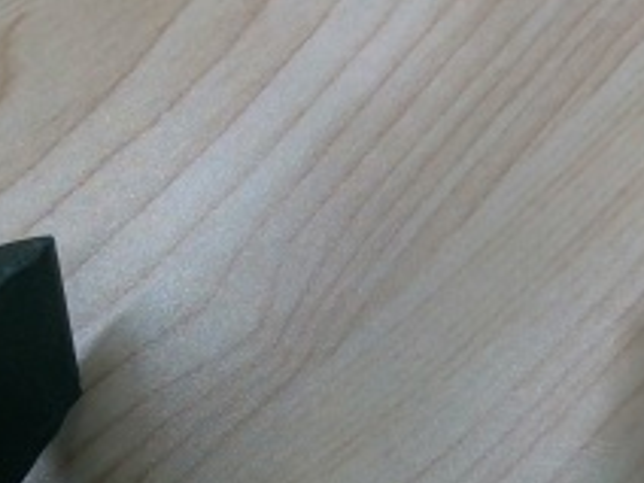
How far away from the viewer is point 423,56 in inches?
4.70

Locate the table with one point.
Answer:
(363, 153)

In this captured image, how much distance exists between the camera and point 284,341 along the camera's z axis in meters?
0.098

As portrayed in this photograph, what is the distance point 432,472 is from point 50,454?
0.177 ft

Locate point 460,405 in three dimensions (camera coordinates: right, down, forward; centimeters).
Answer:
(2.0, 2.4, 9.3)

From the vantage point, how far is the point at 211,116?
0.377ft

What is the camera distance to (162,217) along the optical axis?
0.352 feet

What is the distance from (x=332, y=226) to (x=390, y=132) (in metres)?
0.020

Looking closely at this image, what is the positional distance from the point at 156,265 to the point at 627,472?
0.076m

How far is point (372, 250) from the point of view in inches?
4.07

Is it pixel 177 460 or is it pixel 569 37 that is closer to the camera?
pixel 177 460

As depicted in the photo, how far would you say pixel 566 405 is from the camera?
3.66 inches

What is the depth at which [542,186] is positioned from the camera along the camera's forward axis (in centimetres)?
10.7

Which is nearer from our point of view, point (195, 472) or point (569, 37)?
point (195, 472)

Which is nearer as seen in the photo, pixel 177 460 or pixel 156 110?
pixel 177 460

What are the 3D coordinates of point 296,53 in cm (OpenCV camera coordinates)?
(-0.4, -3.3, 12.0)

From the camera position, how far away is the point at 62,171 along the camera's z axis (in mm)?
111
